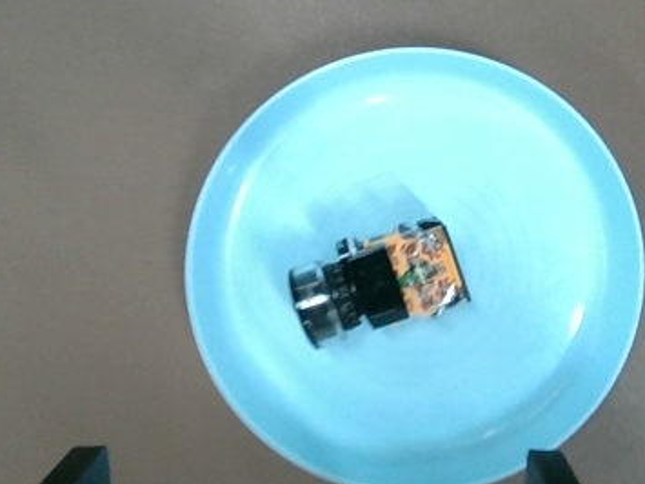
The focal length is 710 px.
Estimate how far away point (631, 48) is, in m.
0.29
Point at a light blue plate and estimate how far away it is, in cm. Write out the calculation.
Position in the image: (382, 141)
Edges: (255, 432), (575, 111)
Apparent size = sqrt((575 - 255)^2 + (432 - 111)^2) = 453 px
Real size: about 18.8 cm
Depth = focal length * real size / apparent size = 710 * 18.8 / 453 = 29.5 cm
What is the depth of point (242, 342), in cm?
30.7
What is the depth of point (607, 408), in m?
0.32
